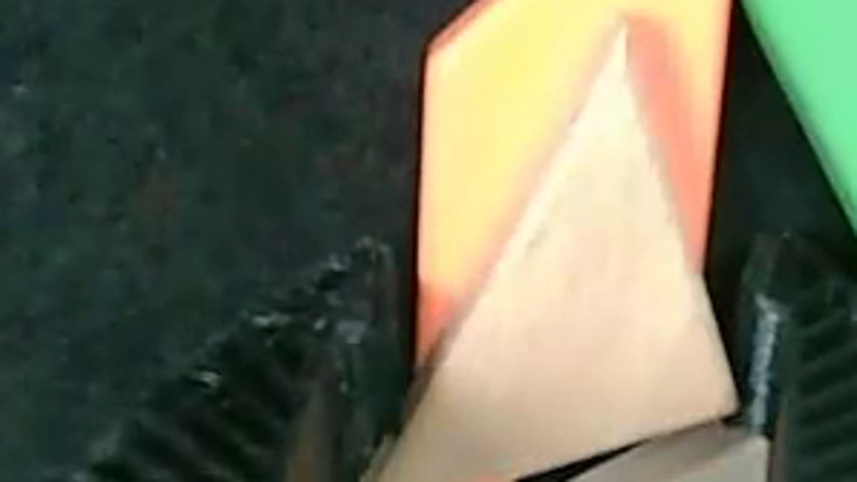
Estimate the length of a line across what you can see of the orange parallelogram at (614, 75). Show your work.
Real size ≈ 2.5 cm
Edge pixels: (425, 54), (721, 87)
Apparent size = √((721 - 425)² + (87 - 54)²) = 298 px
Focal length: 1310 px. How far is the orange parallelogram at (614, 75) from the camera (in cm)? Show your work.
Distance from the camera = focal length × real size / apparent size = 1310 × 2.5 / 298 = 11.0 cm
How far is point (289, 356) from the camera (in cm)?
11.1
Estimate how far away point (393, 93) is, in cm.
12.6
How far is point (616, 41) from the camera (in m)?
0.107
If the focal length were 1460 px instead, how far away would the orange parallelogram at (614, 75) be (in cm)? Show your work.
Distance from the camera = focal length × real size / apparent size = 1460 × 2.5 / 298 = 12.2 cm
